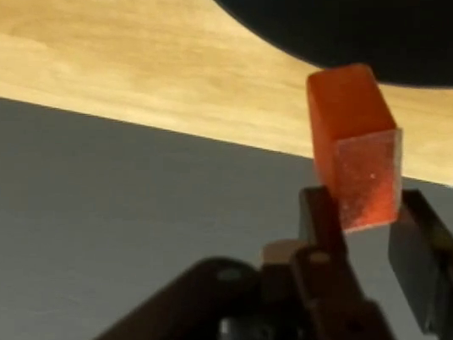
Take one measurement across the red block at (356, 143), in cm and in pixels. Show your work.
True span ≈ 4.2 cm
Opposite edges: (348, 66), (366, 227)
Apparent span = √((366 - 348)² + (227 - 66)²) = 162 px
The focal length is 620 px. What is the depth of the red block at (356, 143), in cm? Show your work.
Distance = focal length · true span / apparent span = 620 · 4.2 / 162 = 16.1 cm
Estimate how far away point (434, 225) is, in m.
0.144
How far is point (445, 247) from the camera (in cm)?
13.4
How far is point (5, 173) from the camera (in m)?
0.463
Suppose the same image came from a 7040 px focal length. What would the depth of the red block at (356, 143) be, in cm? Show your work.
Distance = focal length · true span / apparent span = 7040 · 4.2 / 162 = 182.5 cm
